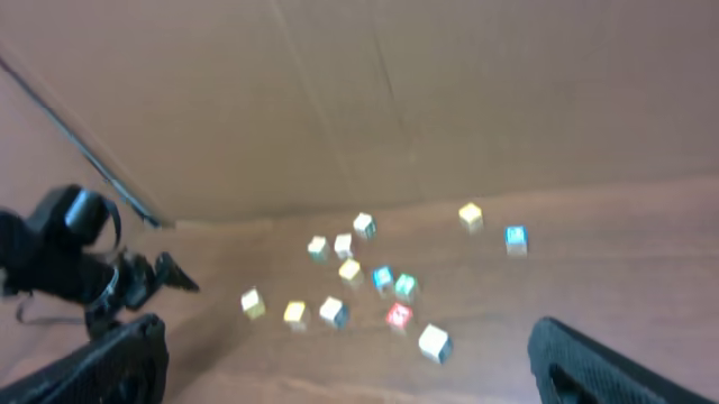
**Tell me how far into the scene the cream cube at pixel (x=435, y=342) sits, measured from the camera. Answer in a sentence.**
The cream cube at pixel (x=435, y=342) sits 0.488 meters from the camera.

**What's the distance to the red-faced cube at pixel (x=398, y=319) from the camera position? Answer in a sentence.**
The range from the camera to the red-faced cube at pixel (x=398, y=319) is 0.533 meters.

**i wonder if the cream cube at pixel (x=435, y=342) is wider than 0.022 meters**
Yes

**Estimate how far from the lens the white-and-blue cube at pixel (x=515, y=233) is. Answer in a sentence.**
The camera depth at the white-and-blue cube at pixel (x=515, y=233) is 0.568 meters.

